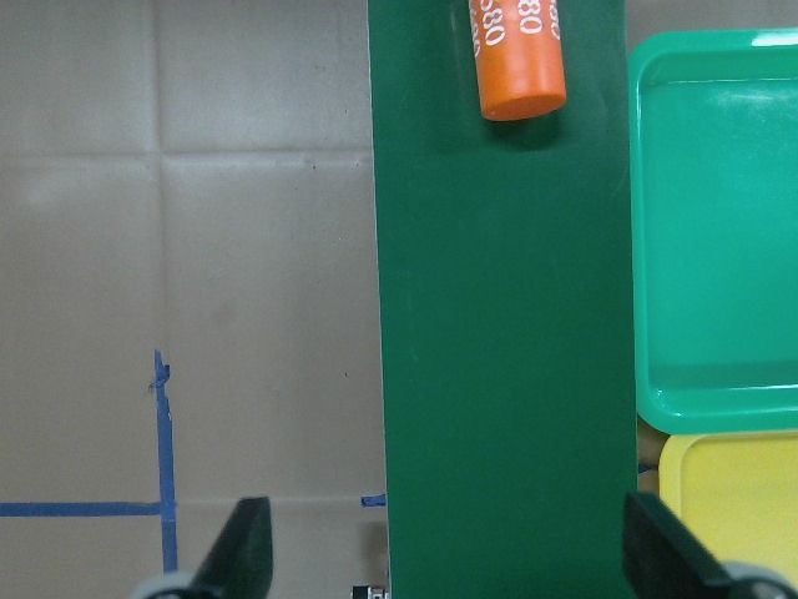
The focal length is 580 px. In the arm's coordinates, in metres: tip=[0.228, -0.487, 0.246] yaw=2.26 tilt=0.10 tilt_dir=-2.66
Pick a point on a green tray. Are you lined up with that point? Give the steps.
Green tray: pixel (713, 94)
Going straight down, the gripper lands at: (417, 403)
Offset right in the image: about 0.213 m
Offset up in the image: about 0.200 m
Image right, in the arm's axes = (cos(yaw), sin(yaw)) = (cos(2.26), sin(2.26)) = (-0.636, 0.772)
Image up, in the arm's axes = (-sin(yaw), cos(yaw)) = (-0.772, -0.636)
Move = offset right * image right + offset up * image up = 0.213 * (-0.636, 0.772) + 0.200 * (-0.772, -0.636) = (-0.290, 0.037) m
New position = tip + move = (0.228, -0.487) + (-0.290, 0.037) = (-0.062, -0.450) m
Length of the move = sqrt((-0.290)^2 + 0.037^2) = 0.292 m
Lined up (within 0.02 m)? 0.292 >= 0.02, so no
